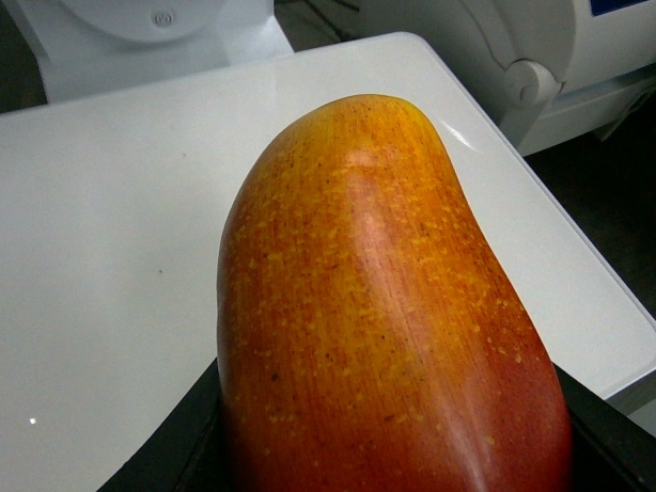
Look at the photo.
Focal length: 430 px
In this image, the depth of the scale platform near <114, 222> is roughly 21.9 cm.
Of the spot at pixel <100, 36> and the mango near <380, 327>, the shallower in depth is the mango near <380, 327>.
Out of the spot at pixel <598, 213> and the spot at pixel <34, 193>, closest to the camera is the spot at pixel <34, 193>.
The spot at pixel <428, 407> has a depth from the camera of 5.9 cm.
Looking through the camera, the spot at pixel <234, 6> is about 33.3 cm away.
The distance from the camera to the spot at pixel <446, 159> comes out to 8.6 cm.
